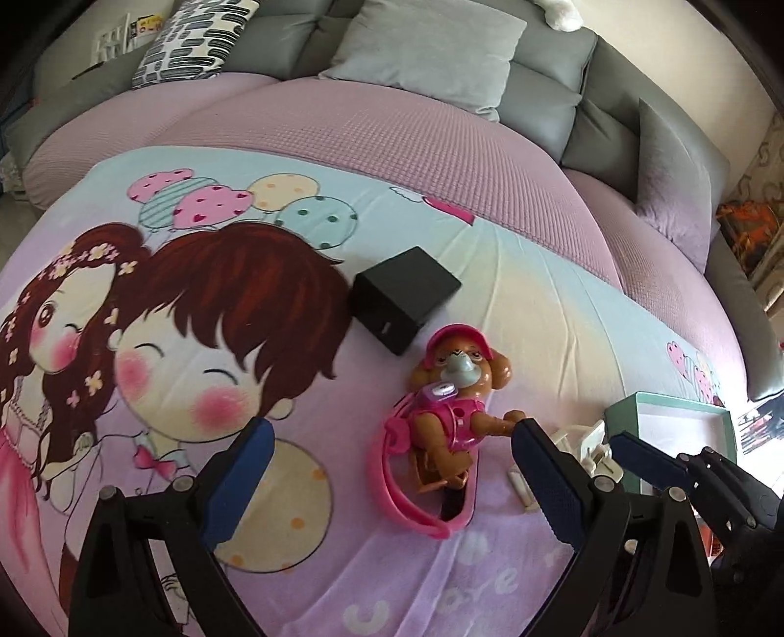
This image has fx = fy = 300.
<question>distance camera the white hair clip</question>
<answer>0.109 m</answer>
<question>What would you say the width of the black charger is?</question>
<answer>0.040 m</answer>
<question>Which is nearer in depth, the pink cover or the cartoon-print cloth?</question>
<answer>the cartoon-print cloth</answer>
<question>Can you measure the pink cover at [417, 146] to the black charger at [404, 299]?</question>
<answer>0.287 m</answer>
